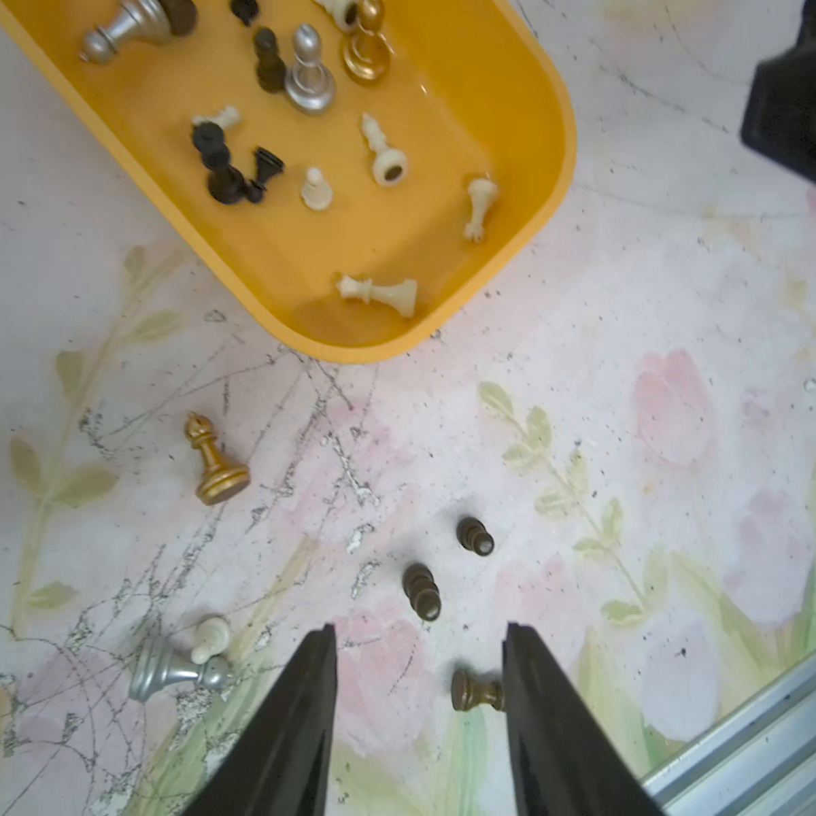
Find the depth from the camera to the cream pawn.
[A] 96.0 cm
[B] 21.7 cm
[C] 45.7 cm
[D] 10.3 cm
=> B
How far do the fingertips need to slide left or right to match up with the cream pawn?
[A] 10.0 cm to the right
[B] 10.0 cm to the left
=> B
